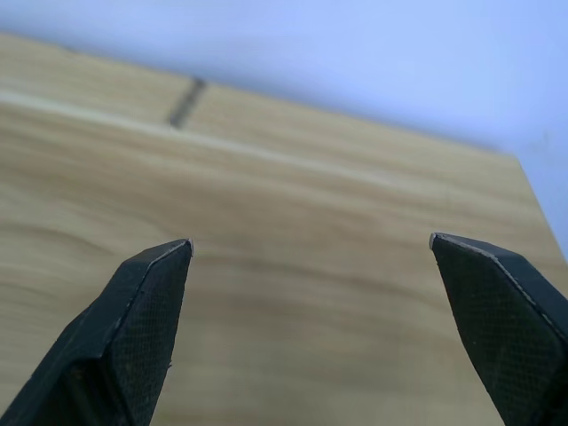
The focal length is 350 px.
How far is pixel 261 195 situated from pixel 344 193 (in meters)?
0.044

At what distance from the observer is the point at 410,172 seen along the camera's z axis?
0.644ft

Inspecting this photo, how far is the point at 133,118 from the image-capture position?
0.172 metres

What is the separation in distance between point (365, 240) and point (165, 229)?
89 mm

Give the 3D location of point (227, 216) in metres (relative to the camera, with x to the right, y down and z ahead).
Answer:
(-0.025, 0.000, 0.153)

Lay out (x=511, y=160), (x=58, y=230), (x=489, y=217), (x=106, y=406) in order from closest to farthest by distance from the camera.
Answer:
(x=106, y=406)
(x=58, y=230)
(x=489, y=217)
(x=511, y=160)

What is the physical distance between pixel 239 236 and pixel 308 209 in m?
0.038

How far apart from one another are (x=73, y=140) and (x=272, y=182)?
0.304ft

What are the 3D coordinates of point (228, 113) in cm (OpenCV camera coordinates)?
(-3.1, -5.7, 19.2)

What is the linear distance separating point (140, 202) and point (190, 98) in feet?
0.247

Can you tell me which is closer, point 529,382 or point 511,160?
point 529,382

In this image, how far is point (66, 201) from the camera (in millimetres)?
137

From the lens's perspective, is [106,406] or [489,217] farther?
[489,217]

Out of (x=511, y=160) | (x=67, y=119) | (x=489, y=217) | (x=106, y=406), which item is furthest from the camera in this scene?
(x=511, y=160)

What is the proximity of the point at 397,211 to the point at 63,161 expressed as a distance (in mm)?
158

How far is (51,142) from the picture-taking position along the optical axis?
15.2cm

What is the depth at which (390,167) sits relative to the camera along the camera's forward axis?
0.640 feet

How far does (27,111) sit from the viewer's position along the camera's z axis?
0.515 feet

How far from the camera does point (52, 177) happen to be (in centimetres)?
14.3

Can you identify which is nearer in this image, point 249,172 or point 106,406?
point 106,406

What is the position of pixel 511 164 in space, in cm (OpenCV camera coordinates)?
(15.2, -3.5, 23.0)

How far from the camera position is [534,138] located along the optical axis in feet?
0.745

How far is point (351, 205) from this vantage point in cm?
17.5
